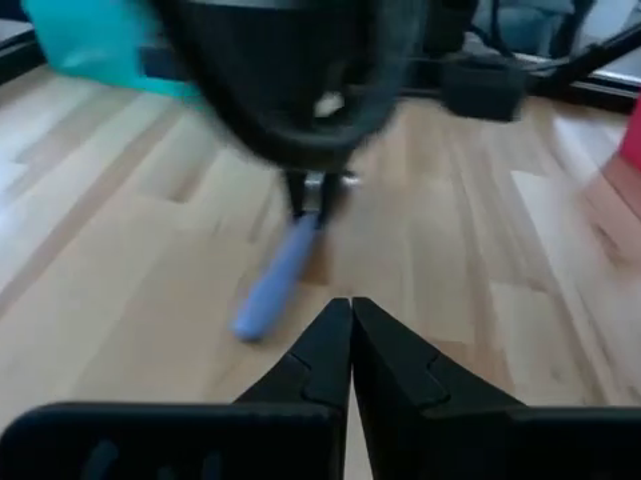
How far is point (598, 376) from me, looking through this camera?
206 millimeters.

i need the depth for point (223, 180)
281 millimeters.

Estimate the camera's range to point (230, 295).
209 millimeters.

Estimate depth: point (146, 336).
184 millimeters.

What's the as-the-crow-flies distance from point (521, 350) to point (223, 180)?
199 millimeters.

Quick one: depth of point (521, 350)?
212 millimeters.

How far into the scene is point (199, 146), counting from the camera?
311 millimeters.

